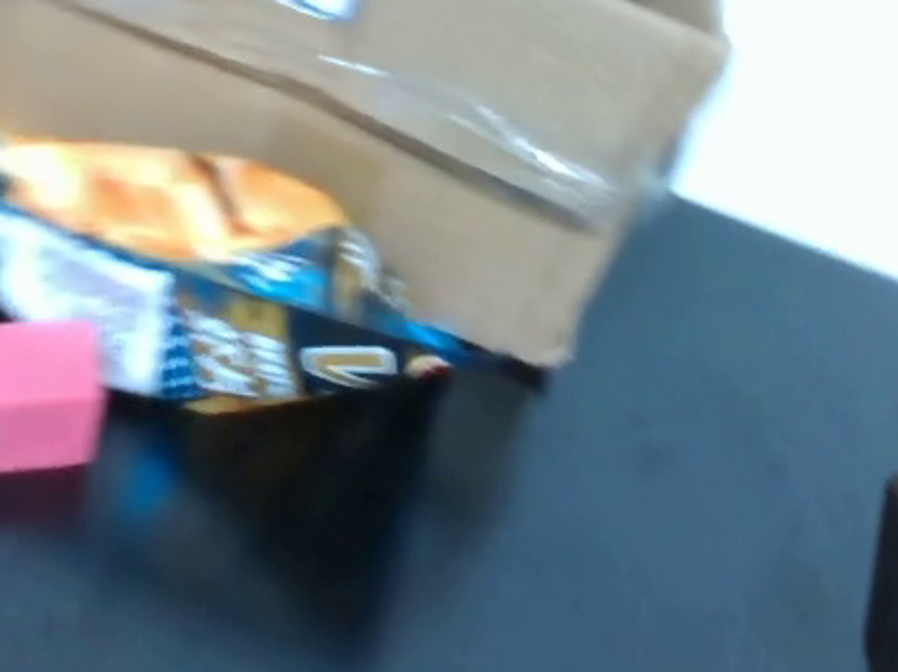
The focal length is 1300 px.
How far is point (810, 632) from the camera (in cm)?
52.3
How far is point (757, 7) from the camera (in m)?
0.698
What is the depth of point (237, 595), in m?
0.456
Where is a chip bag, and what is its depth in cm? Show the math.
Location: (228, 282)
Edge pixels: (137, 392), (184, 154)
Size in pixels = √((184 − 137)² + (392 − 154)²) = 243 px
Physical size ≈ 9.3 cm
Distance = focal length × physical size / size in pixels = 1300 × 9.3 / 243 = 49.8 cm
